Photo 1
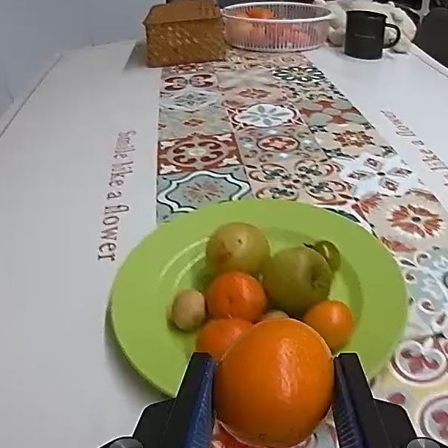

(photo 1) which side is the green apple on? right
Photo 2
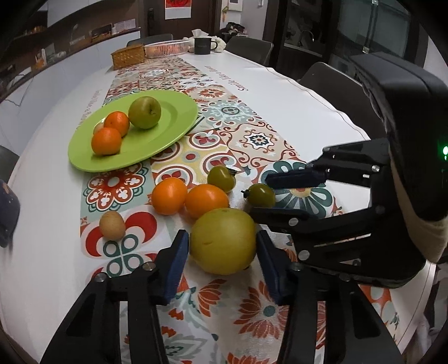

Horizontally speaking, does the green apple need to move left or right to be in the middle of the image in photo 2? right
